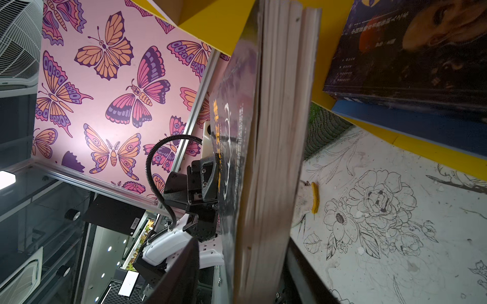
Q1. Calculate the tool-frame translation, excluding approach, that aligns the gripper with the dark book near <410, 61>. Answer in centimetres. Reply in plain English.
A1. The in-plane displacement from the gripper axis to the dark book near <410, 61> amounts to 14.8 centimetres right and 8.4 centimetres up.

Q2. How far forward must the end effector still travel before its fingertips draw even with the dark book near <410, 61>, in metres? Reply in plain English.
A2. The dark book near <410, 61> lies ahead of the gripper tips, along the gripper axis, by 0.098 metres.

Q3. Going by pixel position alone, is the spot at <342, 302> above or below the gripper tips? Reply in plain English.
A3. In the image, the spot at <342, 302> is below the gripper tips.

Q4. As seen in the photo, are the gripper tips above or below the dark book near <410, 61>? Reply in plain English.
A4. In the photo, the gripper tips are below the dark book near <410, 61>.

